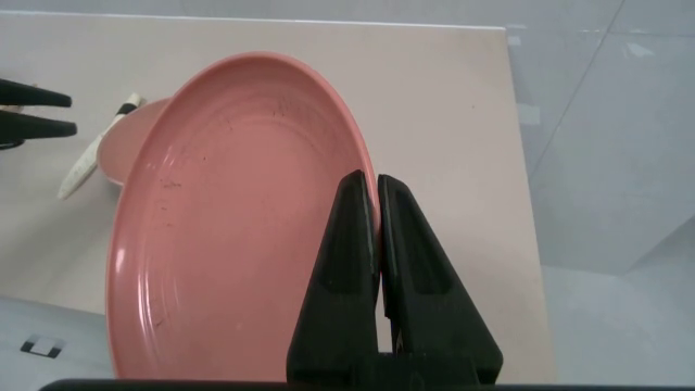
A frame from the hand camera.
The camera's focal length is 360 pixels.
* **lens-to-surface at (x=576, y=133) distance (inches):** 30.5
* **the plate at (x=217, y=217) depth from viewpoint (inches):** 7.4
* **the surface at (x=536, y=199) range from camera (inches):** 36.6
